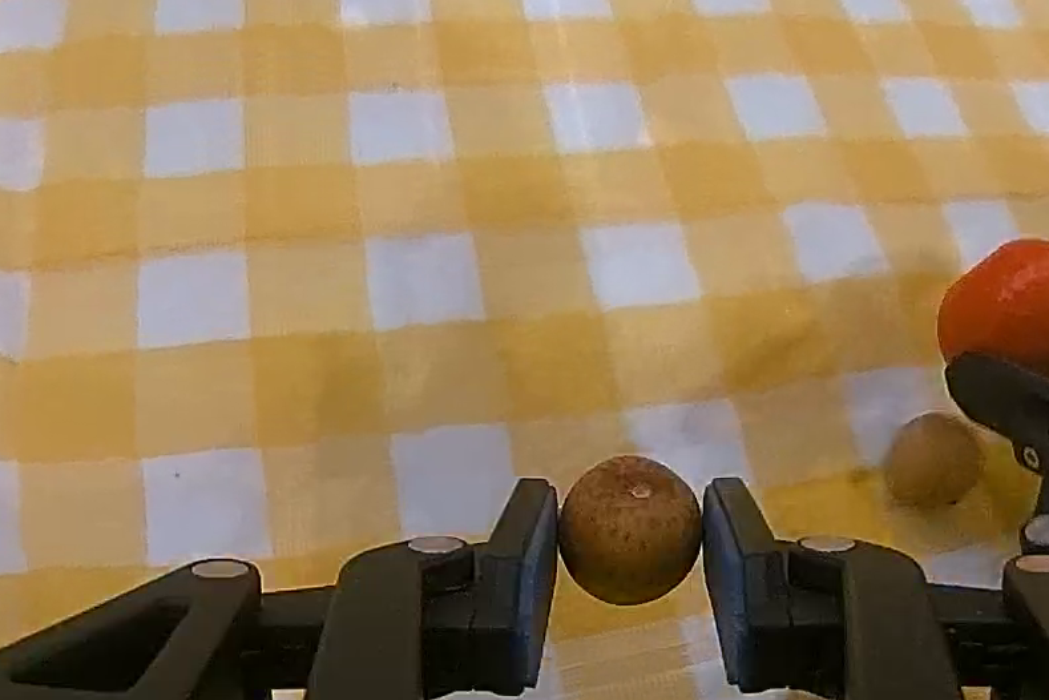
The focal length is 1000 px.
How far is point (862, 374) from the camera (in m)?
0.284
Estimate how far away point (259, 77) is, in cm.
28.9
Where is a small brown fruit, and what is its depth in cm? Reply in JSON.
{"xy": [629, 527], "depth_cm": 14.5}
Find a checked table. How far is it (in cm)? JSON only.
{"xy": [370, 124], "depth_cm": 28.9}
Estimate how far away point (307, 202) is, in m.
0.270
